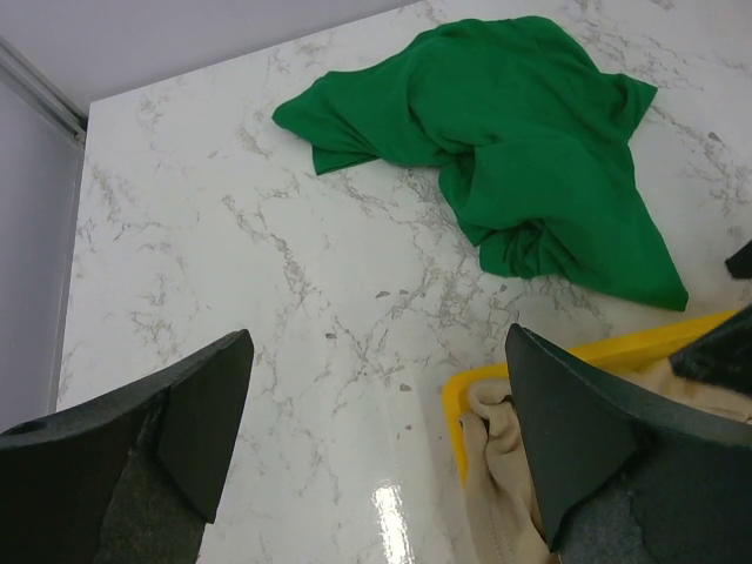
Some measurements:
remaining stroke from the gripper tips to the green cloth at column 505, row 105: 0.333 m
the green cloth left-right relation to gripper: right
